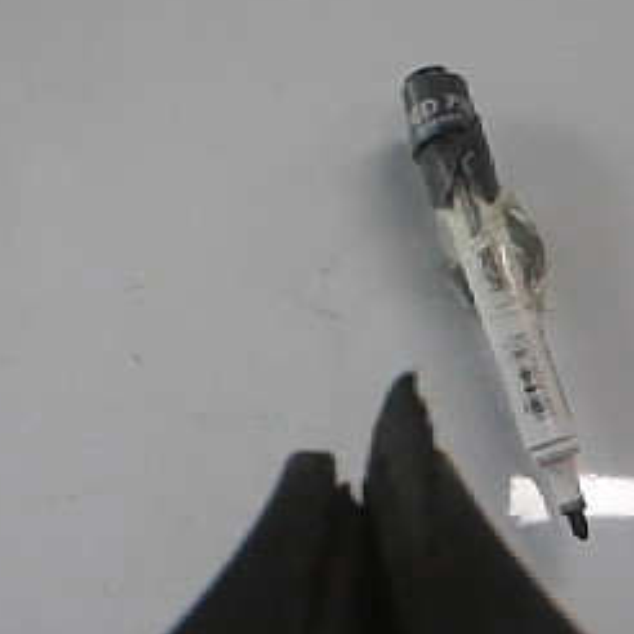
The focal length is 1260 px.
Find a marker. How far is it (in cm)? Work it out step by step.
Location: (488, 233)
Opposite edges: (427, 67), (576, 471)
Apparent size = √((576 − 427)² + (471 − 67)²) = 431 px
Real size ≈ 12.0 cm
Distance = focal length × real size ÷ apparent size = 1260 × 12.0 ÷ 431 = 35.1 cm
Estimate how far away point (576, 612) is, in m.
0.350
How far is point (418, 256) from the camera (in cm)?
37.6
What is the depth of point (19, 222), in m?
0.382
